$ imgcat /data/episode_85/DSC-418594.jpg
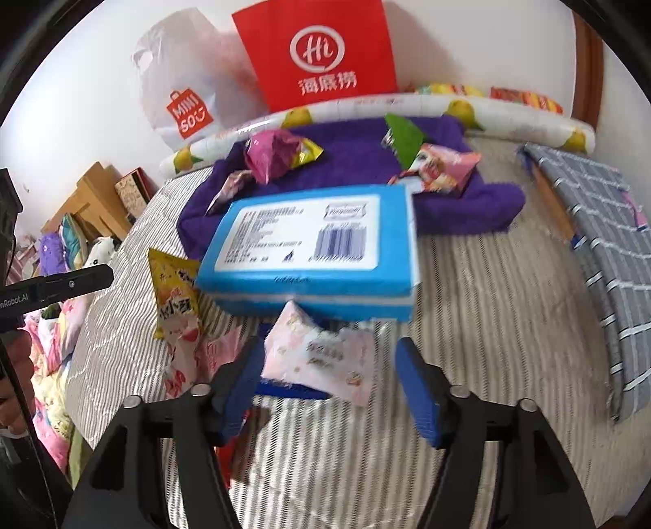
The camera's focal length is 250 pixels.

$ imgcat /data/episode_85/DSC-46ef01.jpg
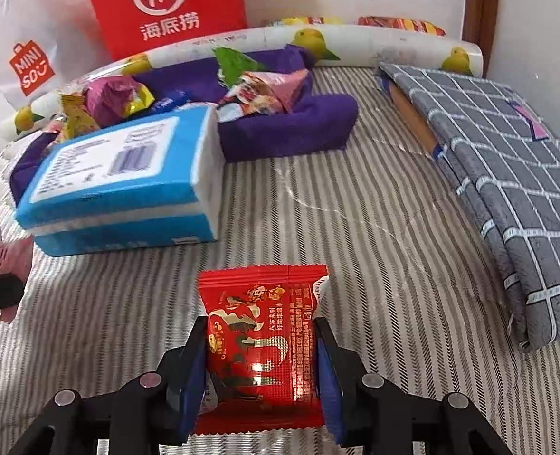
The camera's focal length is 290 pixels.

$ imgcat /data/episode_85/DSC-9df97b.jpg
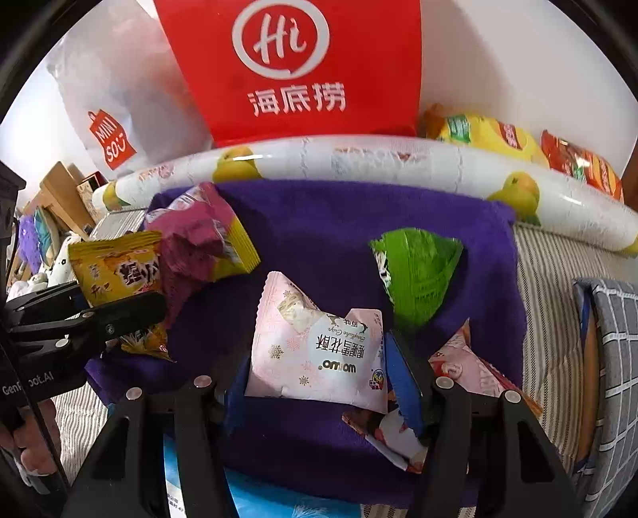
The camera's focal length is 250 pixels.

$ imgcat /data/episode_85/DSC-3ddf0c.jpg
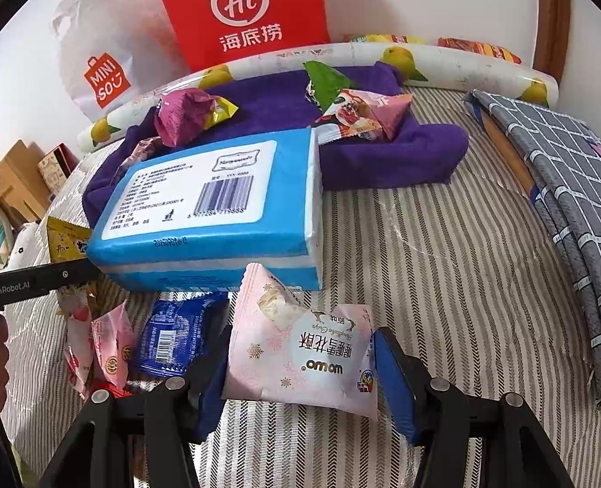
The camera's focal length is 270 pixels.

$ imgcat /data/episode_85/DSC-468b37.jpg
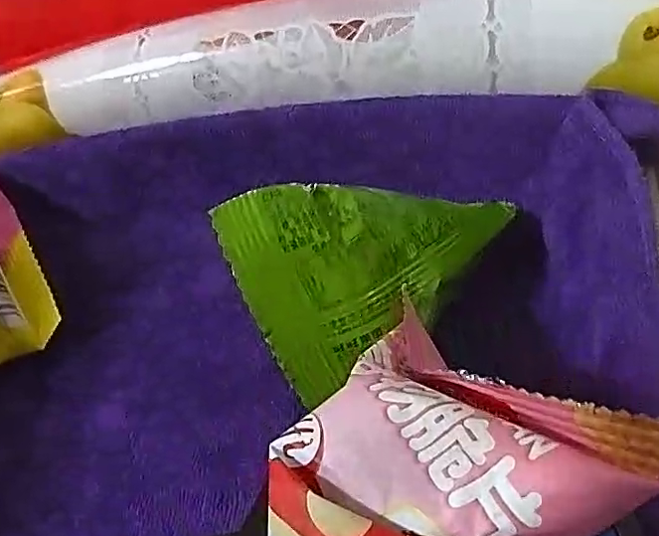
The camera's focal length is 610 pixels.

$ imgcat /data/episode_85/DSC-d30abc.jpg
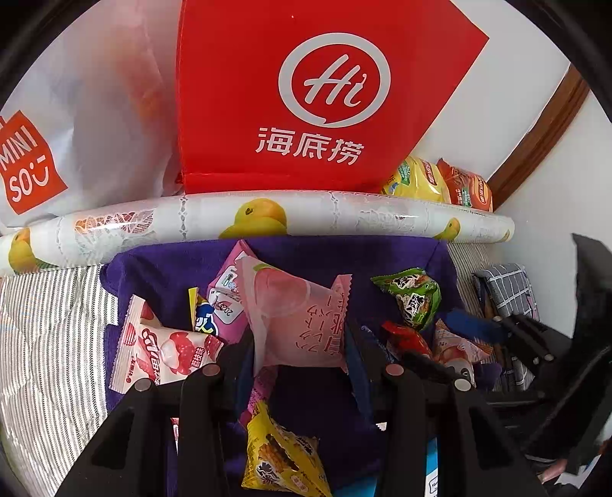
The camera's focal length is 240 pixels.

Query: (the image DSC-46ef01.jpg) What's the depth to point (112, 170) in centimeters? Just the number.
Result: 15.8
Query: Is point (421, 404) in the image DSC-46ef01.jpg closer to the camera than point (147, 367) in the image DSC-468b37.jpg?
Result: yes
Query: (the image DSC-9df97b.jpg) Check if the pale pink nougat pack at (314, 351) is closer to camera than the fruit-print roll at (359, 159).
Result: yes
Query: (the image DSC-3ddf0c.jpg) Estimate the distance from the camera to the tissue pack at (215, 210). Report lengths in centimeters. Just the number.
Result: 12.7
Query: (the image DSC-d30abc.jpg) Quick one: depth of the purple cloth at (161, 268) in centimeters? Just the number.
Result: 16.3
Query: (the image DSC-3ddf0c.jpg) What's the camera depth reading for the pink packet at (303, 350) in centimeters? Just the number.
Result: 8.7
